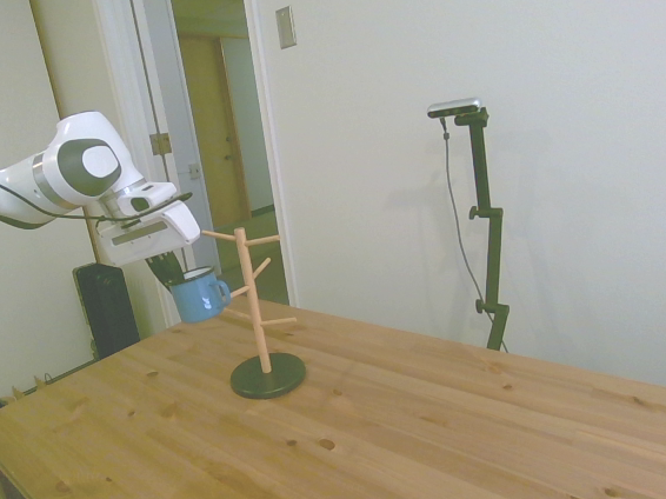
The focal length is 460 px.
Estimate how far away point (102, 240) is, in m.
0.828
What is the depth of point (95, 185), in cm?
66.4
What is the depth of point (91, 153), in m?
0.666
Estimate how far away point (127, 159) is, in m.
0.756
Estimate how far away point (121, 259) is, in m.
0.833
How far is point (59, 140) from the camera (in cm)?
66.0
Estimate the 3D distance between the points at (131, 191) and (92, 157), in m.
0.095
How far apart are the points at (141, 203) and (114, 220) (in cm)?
6.4
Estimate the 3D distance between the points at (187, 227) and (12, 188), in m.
0.249
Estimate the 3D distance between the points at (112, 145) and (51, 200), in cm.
13.3
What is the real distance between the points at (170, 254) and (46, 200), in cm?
21.5
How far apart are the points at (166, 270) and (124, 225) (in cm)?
10.4
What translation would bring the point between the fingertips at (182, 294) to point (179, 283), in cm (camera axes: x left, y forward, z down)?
0.2, -1.7, -2.3
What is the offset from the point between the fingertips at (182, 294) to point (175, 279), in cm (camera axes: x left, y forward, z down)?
0.6, -2.5, -3.0
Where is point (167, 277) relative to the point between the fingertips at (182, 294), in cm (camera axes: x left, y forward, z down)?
2.0, -2.4, -3.4
